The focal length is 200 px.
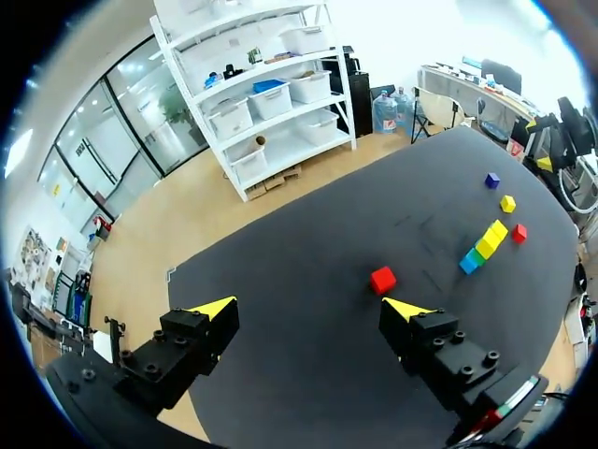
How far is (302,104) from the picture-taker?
126.5cm

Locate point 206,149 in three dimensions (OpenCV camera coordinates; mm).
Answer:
(-1518, -1191, 2510)

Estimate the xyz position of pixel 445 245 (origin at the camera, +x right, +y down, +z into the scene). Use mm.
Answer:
(258, 32, 305)

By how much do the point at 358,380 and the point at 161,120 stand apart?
10.484 ft

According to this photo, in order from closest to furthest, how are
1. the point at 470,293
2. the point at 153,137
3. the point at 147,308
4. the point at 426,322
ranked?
the point at 426,322
the point at 470,293
the point at 147,308
the point at 153,137

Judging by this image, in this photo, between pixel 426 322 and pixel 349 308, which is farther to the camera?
pixel 349 308

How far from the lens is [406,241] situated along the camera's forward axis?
33.0 cm

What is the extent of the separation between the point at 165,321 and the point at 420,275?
13.40 inches

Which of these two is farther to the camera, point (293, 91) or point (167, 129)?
point (167, 129)

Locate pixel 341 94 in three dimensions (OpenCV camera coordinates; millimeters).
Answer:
(263, -1049, 1275)

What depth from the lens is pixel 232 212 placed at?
153.6 cm

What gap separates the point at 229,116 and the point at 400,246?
1.268 m

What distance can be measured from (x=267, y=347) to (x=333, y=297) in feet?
0.447

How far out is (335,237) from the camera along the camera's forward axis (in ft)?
1.213

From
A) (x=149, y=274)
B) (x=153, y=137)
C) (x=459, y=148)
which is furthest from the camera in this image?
(x=153, y=137)

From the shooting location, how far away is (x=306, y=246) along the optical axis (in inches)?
14.63

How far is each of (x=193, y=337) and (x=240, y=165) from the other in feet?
4.878

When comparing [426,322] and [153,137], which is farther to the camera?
[153,137]

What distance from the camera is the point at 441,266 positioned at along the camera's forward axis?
286 mm

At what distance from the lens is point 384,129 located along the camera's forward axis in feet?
5.668

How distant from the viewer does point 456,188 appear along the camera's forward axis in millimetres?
373

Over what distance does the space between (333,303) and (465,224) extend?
31.7 centimetres

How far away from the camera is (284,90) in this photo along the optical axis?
108.3 centimetres
